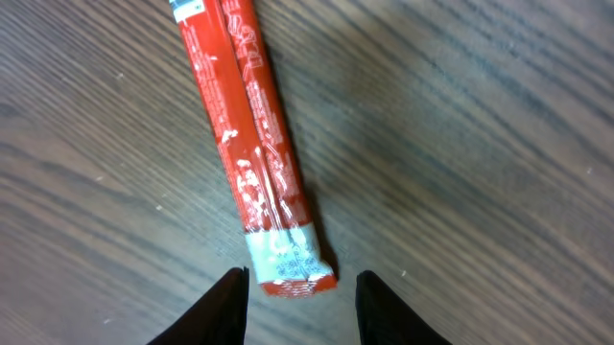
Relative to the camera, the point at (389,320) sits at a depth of 6.3 cm.
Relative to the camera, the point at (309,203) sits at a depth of 12.6 cm.
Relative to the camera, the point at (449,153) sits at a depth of 11.0 cm.
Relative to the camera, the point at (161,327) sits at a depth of 16.4 cm.
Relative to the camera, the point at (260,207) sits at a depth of 11.8 cm.
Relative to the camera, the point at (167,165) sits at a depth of 13.6 cm.
